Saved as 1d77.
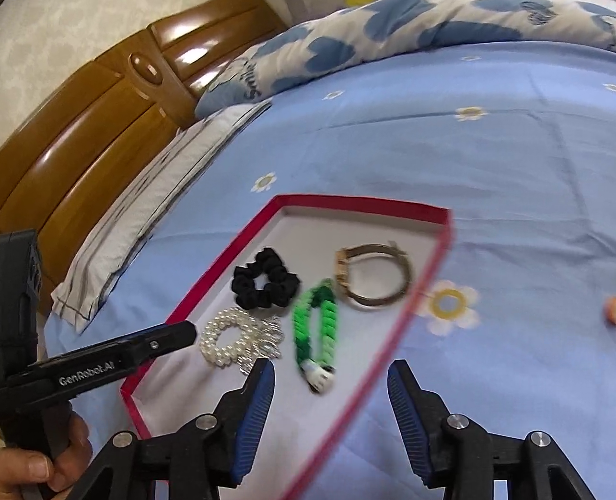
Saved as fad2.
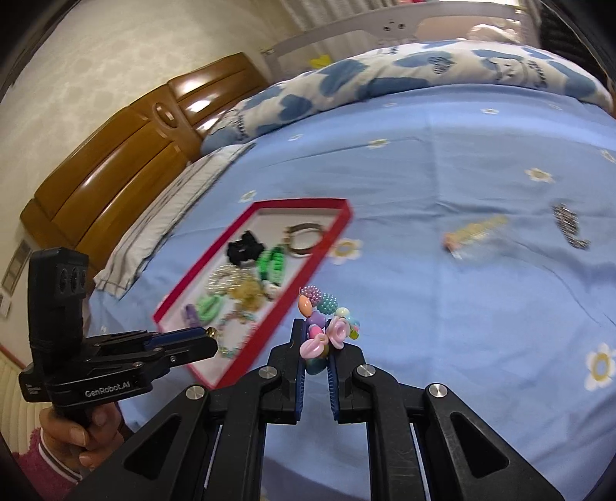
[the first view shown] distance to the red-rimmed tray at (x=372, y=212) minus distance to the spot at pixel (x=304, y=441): 4 in
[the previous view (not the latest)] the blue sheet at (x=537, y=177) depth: 8 in
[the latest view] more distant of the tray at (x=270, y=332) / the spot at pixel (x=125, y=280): the spot at pixel (x=125, y=280)
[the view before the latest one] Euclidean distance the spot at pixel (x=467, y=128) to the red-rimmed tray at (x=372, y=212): 7 in
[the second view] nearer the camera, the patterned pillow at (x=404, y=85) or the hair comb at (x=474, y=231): the hair comb
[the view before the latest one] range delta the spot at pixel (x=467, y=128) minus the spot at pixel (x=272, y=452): 6 in
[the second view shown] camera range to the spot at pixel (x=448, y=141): 14 in
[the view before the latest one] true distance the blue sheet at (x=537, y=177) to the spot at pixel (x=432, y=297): 7 in
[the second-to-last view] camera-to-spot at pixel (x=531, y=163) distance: 9 in
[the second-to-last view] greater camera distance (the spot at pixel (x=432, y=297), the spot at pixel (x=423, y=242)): the spot at pixel (x=423, y=242)
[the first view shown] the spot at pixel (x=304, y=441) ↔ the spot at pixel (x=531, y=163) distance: 13 in
